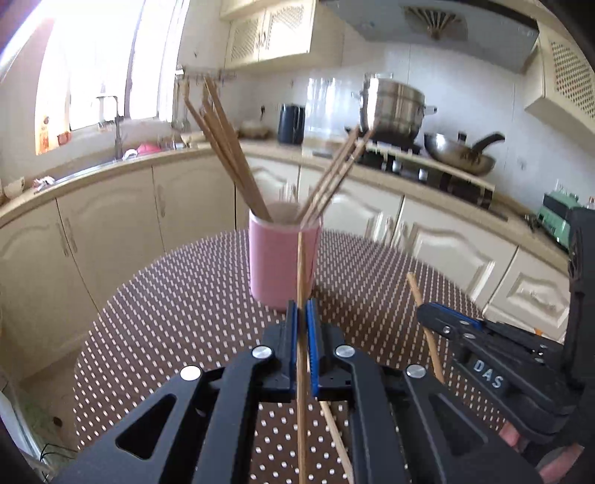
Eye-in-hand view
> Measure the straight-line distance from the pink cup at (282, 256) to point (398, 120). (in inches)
32.9 in
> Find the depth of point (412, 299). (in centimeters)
31.4 cm
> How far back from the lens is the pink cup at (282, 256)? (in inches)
9.4 in
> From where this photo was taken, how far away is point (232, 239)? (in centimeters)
41.5 cm
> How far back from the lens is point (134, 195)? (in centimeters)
72.7 cm
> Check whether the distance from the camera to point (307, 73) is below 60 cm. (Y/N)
N
